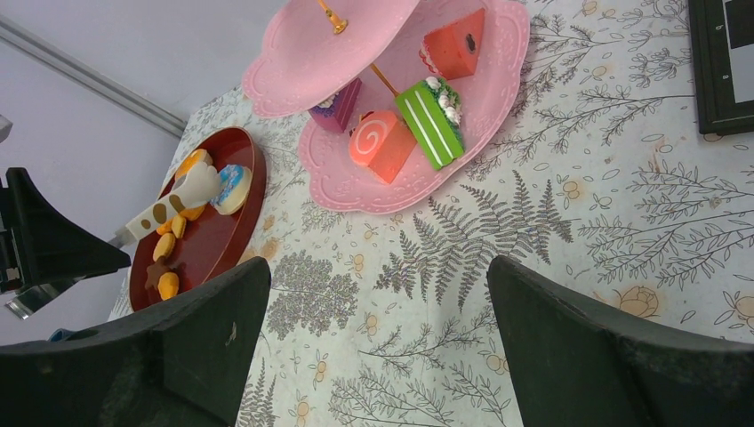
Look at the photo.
If the camera image is displayed rotated a half-turn, which side, left or right, would the blue-frosted doughnut be on relative to the orange wedge?
A. right
B. left
-> A. right
Seen from the camera, in which direction would pushing the blue-frosted doughnut sideways first bring it nearer to the pink swirl roll: right or left?
A. left
B. right
-> B. right
To push the pink three-tier cake stand at [493, 89] off the farther of the photo's left and right edges, which side of it do I poke, right or left?
A. right
B. left
-> A. right
